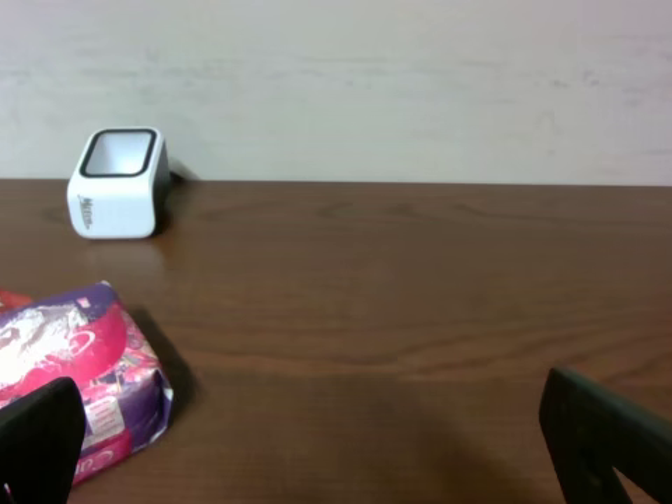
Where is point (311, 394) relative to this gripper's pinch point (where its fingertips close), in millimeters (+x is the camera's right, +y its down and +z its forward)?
(-10, 61, 209)

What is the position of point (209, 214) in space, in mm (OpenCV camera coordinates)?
(-148, -43, 519)

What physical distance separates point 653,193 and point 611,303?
277 millimetres

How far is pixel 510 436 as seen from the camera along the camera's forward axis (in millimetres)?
282

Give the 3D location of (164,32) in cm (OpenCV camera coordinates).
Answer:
(-19.5, -24.9, 50.0)

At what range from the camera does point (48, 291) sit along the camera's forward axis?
39.0cm

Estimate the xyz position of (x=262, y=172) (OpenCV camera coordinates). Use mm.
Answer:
(-98, -104, 593)

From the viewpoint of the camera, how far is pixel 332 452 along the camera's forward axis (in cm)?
26.7

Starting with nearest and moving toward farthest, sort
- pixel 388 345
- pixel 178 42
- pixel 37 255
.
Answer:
1. pixel 388 345
2. pixel 37 255
3. pixel 178 42

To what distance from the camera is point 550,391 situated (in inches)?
3.69

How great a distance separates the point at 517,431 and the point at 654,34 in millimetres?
478

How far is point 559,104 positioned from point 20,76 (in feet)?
2.128

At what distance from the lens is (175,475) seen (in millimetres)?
250

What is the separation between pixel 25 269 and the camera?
16.48 inches

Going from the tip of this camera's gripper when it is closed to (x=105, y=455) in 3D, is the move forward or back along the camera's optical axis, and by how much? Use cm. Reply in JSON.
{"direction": "forward", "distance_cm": 14.3}

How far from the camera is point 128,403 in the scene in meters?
0.233

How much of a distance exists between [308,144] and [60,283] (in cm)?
32.4

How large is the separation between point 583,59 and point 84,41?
0.569 meters

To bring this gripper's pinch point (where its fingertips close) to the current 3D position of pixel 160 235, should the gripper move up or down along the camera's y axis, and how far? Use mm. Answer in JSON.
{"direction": "up", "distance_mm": 52}

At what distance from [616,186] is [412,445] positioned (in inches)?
19.85

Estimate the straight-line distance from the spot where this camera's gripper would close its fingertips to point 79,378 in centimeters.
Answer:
18.8

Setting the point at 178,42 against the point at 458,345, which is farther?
the point at 178,42

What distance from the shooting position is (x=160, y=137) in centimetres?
48.4

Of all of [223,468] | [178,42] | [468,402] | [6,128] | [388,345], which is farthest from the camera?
[6,128]

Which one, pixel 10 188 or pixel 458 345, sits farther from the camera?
pixel 10 188

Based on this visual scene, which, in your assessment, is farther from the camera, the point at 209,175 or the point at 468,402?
the point at 209,175

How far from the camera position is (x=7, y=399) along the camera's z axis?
0.700 feet
